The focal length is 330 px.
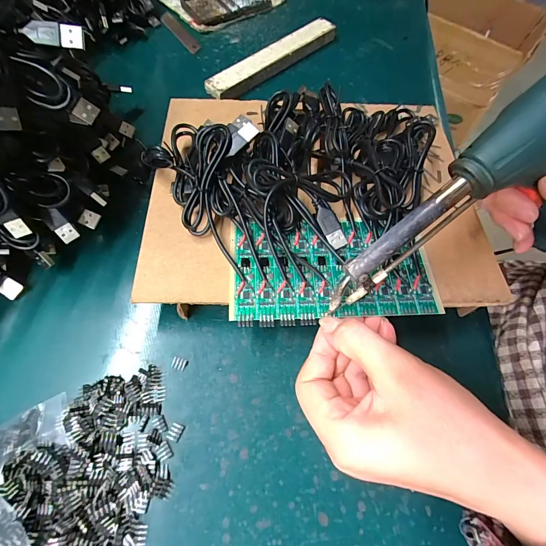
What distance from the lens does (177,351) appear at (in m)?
0.234

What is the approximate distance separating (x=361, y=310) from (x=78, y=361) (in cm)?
19.7

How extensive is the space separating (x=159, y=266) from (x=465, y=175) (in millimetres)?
198

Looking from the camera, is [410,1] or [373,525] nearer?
[373,525]

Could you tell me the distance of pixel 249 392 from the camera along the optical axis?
8.88 inches

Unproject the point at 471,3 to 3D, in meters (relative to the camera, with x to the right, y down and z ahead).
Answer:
(0.689, -0.939, 1.077)

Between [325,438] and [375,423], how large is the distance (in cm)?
2.7

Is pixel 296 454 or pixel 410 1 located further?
pixel 410 1

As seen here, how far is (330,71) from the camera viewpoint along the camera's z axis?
15.31 inches

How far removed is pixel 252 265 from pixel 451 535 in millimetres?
195

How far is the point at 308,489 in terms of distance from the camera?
204 millimetres

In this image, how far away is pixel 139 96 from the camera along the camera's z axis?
1.123 feet

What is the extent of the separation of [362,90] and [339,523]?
1.359 ft

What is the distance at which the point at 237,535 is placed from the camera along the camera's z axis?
19.2 cm

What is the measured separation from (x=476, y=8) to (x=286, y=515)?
1.553 m

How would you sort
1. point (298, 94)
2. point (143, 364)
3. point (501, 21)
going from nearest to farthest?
point (143, 364) < point (298, 94) < point (501, 21)

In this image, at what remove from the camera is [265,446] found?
0.213 metres

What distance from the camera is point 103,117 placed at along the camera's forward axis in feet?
0.915

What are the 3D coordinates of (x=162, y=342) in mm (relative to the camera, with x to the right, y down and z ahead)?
(-79, 49, 236)

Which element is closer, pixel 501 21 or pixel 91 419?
pixel 91 419

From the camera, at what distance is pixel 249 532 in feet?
0.634

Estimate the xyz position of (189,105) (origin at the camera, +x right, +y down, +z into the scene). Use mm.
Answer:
(-80, -160, 300)

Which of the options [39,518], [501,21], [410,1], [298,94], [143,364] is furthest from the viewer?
[501,21]
